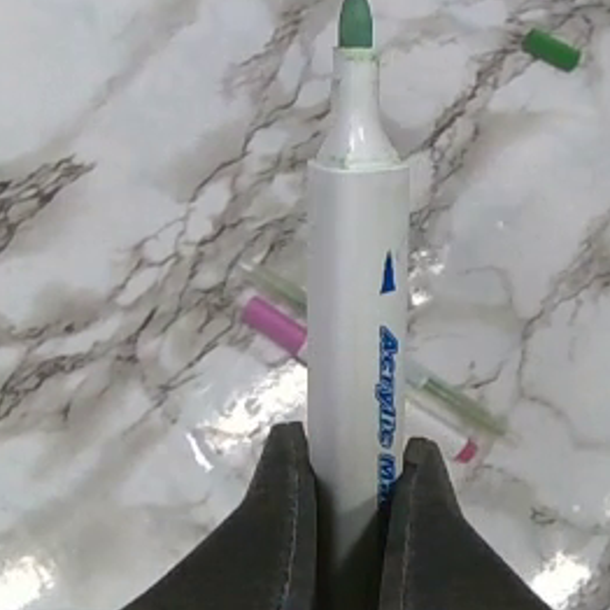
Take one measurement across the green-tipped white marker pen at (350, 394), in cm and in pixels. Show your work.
Real size ≈ 1.2 cm
Edges: (308, 394), (401, 394)
Size in pixels = 401 − 308 = 93 px
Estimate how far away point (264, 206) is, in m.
0.431
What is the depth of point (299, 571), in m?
0.090
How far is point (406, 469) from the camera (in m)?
0.123
